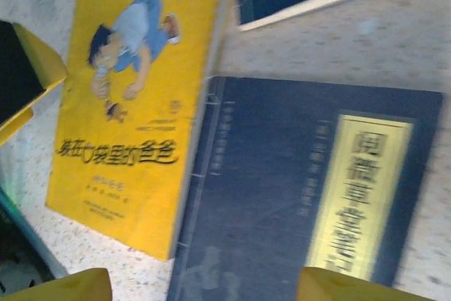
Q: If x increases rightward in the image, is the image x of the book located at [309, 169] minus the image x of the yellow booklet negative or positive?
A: positive
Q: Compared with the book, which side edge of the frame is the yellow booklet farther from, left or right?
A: right
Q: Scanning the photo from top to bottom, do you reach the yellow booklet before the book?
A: yes
